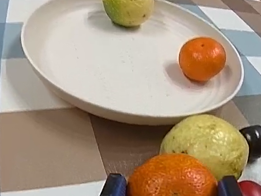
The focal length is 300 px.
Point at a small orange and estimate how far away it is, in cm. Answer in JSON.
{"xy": [202, 59], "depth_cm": 28.3}
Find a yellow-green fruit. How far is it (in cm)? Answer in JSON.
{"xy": [128, 3], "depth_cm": 31.6}
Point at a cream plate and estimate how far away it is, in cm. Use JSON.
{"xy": [83, 73], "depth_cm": 26.7}
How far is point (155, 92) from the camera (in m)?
0.277
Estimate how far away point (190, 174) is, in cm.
12.8
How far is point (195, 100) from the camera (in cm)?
28.4
